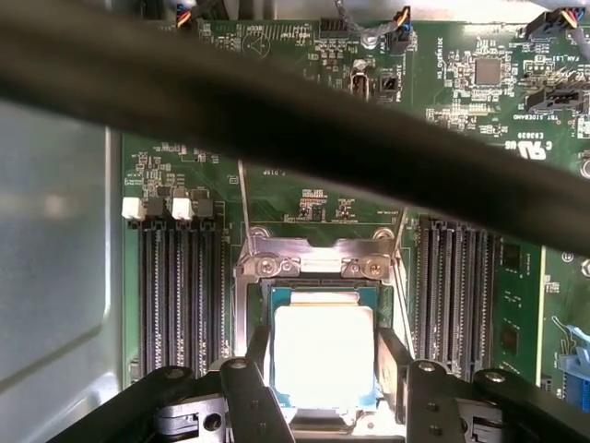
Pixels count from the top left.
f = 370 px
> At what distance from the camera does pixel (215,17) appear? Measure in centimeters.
16.4 centimeters
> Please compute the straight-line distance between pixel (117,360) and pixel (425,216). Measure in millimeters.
152 millimeters
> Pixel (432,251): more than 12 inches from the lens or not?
No
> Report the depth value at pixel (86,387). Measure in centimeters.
14.4 centimeters
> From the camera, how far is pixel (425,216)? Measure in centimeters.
15.9 centimeters
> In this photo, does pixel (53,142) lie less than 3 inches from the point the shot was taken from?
No
